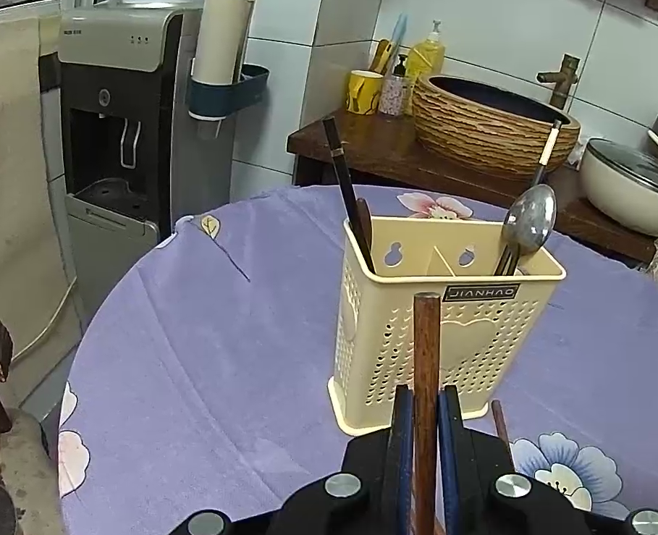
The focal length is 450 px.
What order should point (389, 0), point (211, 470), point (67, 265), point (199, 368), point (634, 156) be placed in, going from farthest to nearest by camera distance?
point (389, 0), point (67, 265), point (634, 156), point (199, 368), point (211, 470)

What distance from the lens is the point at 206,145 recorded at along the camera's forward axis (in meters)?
0.909

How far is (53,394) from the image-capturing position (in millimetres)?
1015

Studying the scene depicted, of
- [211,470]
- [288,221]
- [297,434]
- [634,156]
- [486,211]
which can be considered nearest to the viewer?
[211,470]

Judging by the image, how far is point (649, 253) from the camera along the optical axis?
2.372ft

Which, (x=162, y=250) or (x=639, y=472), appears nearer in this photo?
(x=639, y=472)

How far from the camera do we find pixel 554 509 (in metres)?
0.062

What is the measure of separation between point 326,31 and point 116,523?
0.932 m

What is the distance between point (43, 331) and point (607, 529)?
1197mm

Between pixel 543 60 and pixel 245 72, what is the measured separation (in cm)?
77.5

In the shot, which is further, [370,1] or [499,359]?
[370,1]

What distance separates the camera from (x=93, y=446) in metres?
0.286

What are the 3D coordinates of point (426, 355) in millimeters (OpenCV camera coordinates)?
(25, 23, 112)

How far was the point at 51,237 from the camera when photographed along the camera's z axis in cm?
92.1

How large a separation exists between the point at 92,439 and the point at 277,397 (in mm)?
159

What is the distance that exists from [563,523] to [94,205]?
1021 mm

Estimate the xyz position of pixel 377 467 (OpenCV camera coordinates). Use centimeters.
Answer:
(0.9, 4.1, 8.5)

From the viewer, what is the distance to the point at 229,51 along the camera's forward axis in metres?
0.705

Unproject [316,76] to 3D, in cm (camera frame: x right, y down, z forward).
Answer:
(-4.2, -42.0, 92.5)

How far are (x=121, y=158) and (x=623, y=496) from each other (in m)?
0.959

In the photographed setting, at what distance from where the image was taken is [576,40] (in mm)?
949

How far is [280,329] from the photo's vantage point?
1.371 ft

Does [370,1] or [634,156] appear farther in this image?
[370,1]
